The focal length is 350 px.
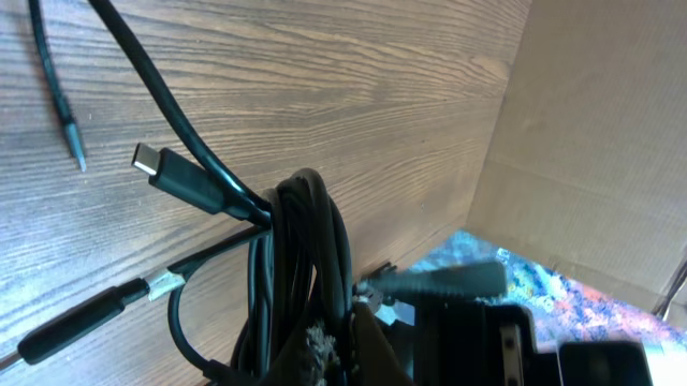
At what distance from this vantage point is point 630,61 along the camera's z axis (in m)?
0.670

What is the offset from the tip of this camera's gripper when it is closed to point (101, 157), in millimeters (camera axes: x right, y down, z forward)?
(-157, -58, 130)

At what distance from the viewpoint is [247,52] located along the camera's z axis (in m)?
0.278

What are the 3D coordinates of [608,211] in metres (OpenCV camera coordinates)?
(0.575, 0.039, 0.753)

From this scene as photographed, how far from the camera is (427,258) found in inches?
42.85

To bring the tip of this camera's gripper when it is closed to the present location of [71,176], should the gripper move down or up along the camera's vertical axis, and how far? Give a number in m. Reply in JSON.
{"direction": "up", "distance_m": 0.045}

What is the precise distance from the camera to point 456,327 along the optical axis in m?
0.216

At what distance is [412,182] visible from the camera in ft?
1.986

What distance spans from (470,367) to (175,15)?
0.947ft

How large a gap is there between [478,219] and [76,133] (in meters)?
0.913

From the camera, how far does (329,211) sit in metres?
0.105

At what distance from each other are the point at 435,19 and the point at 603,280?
0.716 meters

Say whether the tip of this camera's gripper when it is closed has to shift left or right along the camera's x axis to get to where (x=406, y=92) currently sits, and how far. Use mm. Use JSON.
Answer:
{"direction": "right", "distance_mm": 87}

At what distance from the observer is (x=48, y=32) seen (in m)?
0.185

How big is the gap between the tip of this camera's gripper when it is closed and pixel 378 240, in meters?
0.494

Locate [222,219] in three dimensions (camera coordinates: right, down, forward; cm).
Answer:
(-11.2, 2.3, 31.9)

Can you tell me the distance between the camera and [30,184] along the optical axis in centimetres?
20.2

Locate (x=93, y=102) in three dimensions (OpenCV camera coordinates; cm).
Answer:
(-15.3, -5.6, 21.1)

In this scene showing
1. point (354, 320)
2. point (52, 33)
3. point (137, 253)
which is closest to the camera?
point (354, 320)

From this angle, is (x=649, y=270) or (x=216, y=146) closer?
(x=216, y=146)

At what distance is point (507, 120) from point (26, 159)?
0.874 m

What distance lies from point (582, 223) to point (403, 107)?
1.912 ft

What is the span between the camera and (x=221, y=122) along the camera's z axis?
28.3 centimetres

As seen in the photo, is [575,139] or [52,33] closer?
[52,33]

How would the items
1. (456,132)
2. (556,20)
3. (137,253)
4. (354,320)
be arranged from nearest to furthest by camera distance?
(354,320) < (137,253) < (456,132) < (556,20)

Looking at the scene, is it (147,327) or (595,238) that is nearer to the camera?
(147,327)

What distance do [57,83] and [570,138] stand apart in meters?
0.874
